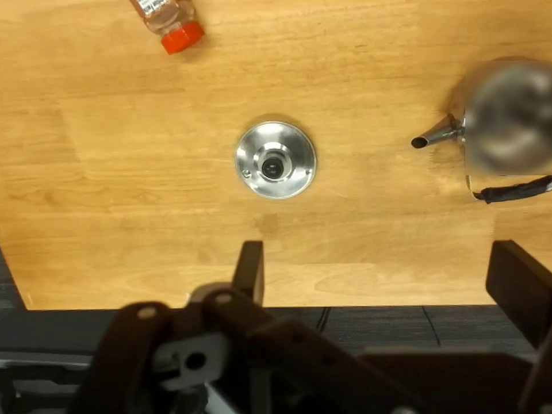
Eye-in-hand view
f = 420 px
What is the depth value of the silver lid at (291,151) (centimeters)? Digits only.

48.0

Ranking point (474,136) and point (356,206) by distance from the camera, which comes out farther?

point (356,206)

Need the farther of point (183,378) and point (244,20) from the camera.

point (244,20)

Compare point (516,371) with point (106,272): which one is closer to the camera?

point (516,371)

Checking: how far is point (484,358) from my camera right now (centimeters)? Digits only.

9.1

Checking: how far is the silver lid at (291,151) from point (183,378) (centimeters)? Digits only.

38.5

Any idea how far point (484,358) is from point (356,206) (centimeters)? Digits only.

43.3

